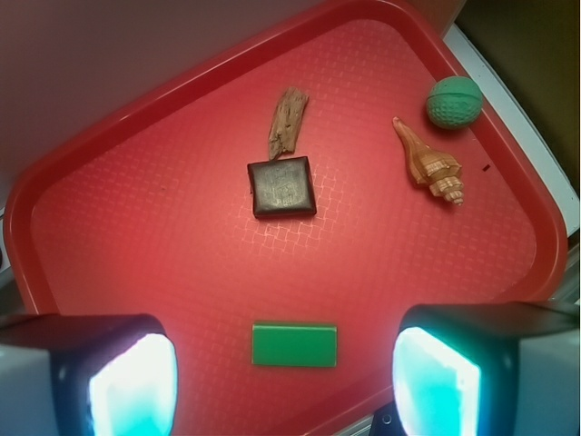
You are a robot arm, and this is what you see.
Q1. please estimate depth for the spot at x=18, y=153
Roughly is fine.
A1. 0.24 metres

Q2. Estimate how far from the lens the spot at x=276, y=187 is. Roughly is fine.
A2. 0.23 metres

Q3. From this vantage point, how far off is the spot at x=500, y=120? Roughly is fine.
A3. 0.23 metres

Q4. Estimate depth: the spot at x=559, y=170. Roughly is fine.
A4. 0.24 metres

